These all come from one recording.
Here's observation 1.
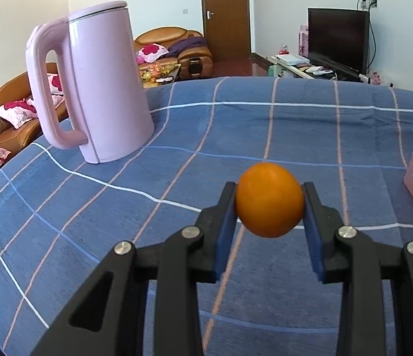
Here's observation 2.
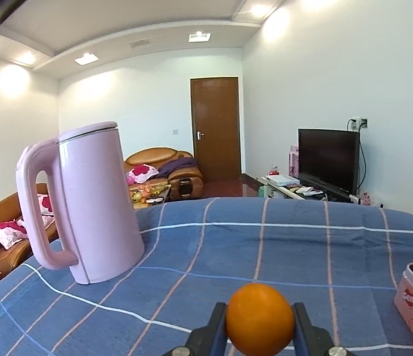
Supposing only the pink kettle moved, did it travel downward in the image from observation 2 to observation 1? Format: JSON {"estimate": "no"}
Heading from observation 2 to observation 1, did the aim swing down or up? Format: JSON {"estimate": "down"}
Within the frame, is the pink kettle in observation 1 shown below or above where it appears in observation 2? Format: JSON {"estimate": "above"}
